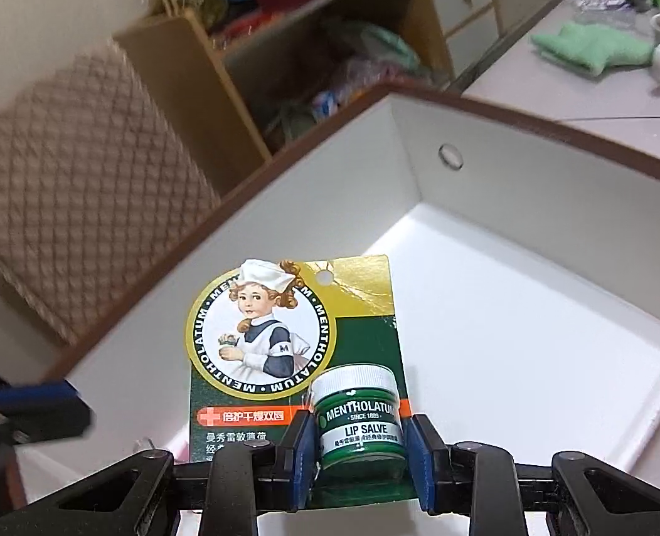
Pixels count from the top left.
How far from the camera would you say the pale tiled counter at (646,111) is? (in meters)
0.375 m

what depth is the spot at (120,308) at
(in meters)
0.253 m

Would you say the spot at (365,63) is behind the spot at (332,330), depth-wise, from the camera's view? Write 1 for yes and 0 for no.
1

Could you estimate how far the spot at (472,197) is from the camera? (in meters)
0.324 m

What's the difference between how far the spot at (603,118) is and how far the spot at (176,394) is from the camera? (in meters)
0.088 m

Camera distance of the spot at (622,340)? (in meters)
0.245 m

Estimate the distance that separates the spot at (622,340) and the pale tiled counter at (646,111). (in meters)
0.281 m

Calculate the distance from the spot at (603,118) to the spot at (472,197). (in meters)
0.204 m

